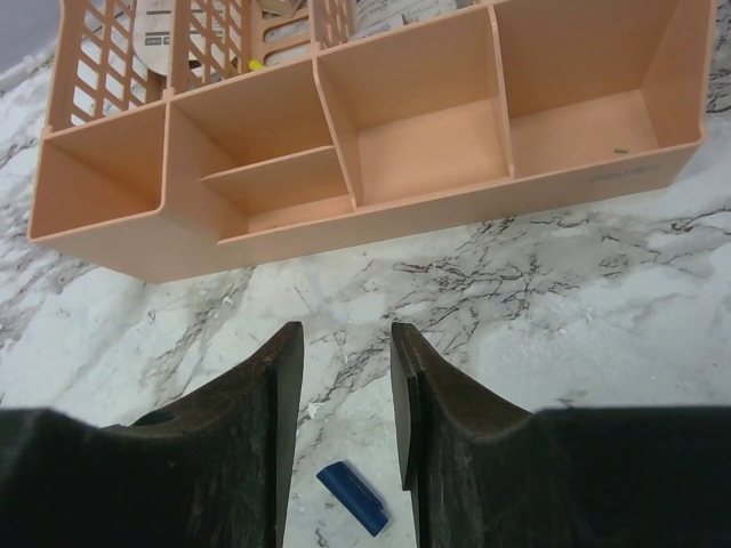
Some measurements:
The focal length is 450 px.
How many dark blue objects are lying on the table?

Just one

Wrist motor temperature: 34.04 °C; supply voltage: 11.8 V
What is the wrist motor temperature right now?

The wrist motor temperature is 34.04 °C.

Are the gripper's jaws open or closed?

Slightly open

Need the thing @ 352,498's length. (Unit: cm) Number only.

3.9

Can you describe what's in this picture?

A black gripper is held over a white marble-patterned surface with a small dark blue object on it, in front of a peach-coloured organizer with several compartments.

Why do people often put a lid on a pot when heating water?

A lid keeps the heat in, so the water boils faster and uses less energy.

